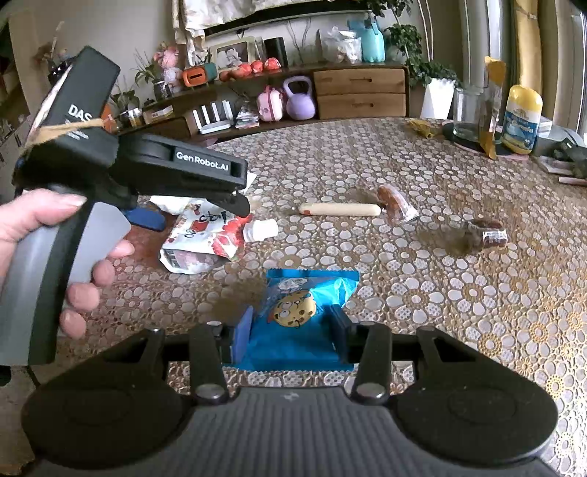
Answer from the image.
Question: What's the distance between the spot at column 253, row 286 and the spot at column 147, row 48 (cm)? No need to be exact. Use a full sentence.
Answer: A string stretched from the spot at column 253, row 286 to the spot at column 147, row 48 would measure 227 cm.

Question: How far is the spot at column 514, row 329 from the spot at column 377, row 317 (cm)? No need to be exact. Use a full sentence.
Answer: The spot at column 514, row 329 and the spot at column 377, row 317 are 11 cm apart.

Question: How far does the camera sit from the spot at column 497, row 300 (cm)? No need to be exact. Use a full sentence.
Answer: The picture puts the spot at column 497, row 300 at a depth of 16 cm.

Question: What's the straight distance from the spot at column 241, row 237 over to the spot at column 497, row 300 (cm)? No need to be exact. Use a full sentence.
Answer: The distance of the spot at column 241, row 237 from the spot at column 497, row 300 is about 23 cm.

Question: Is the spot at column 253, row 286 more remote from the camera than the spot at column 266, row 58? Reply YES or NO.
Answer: NO

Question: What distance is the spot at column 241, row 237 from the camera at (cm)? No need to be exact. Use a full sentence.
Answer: As far as I can tell, the spot at column 241, row 237 is 25 cm from the camera.

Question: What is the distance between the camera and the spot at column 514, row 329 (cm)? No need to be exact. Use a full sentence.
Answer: Along the camera's viewing axis, the spot at column 514, row 329 is 14 cm out.

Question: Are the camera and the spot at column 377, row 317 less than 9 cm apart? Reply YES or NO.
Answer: NO

